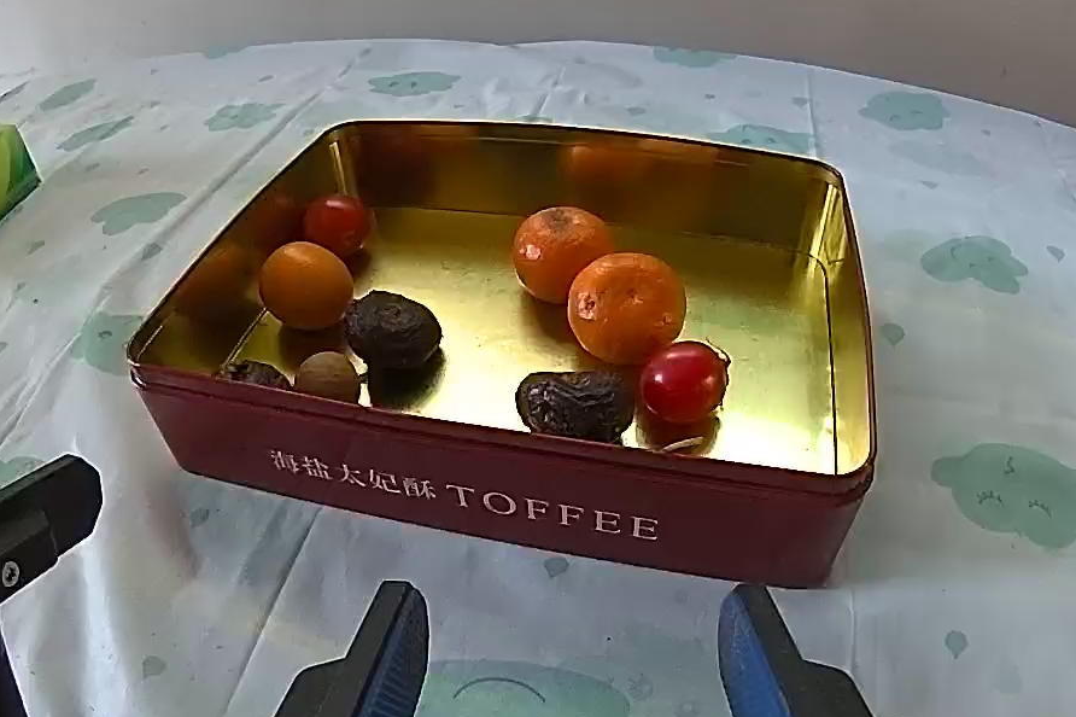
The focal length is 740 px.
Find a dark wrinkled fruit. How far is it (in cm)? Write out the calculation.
Location: (591, 406)
Endpoints: (516, 406), (635, 406)
Apparent size = 635 - 516 = 119 px
Actual size ≈ 3.7 cm
Depth = focal length * actual size / apparent size = 740 * 3.7 / 119 = 23.0 cm
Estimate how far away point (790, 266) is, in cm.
32.0
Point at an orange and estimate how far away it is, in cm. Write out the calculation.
Location: (625, 303)
Endpoints: (567, 308), (685, 308)
Apparent size = 685 - 567 = 118 px
Actual size ≈ 4.2 cm
Depth = focal length * actual size / apparent size = 740 * 4.2 / 118 = 26.3 cm
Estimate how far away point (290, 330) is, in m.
0.29
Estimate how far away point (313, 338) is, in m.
0.29
